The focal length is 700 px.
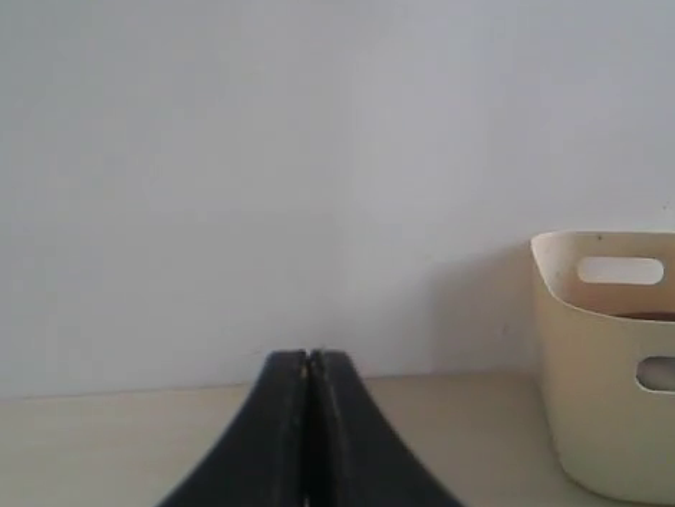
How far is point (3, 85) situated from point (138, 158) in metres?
0.13

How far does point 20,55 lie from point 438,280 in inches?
17.17

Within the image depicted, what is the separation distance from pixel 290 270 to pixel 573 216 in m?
0.28

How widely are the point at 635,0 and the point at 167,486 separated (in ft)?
1.87

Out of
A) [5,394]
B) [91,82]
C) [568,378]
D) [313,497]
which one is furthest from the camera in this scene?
[5,394]

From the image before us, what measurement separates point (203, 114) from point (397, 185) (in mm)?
192

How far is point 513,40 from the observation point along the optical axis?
632mm

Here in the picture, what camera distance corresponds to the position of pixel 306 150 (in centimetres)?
64.8

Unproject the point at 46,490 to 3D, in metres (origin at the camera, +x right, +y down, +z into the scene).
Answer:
(-0.228, 0.185, 0.560)

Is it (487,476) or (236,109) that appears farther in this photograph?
(236,109)

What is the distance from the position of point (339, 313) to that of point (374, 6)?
291mm

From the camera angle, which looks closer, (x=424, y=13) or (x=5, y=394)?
(x=424, y=13)

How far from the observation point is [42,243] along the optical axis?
65.3cm

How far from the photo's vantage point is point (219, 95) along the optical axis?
626 millimetres

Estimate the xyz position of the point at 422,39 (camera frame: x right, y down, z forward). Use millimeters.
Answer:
(76, -191, 625)

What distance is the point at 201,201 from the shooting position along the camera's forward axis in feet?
2.15

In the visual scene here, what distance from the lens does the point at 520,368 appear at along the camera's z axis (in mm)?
734

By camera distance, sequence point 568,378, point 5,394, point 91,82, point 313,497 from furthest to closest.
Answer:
point 5,394 > point 91,82 > point 568,378 > point 313,497

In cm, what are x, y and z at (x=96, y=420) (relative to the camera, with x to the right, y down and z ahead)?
(-22.5, 15.5, 66.6)

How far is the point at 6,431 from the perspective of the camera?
650mm

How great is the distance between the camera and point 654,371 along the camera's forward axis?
20.79 inches

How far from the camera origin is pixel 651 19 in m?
0.64

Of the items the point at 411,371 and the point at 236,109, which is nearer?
the point at 236,109
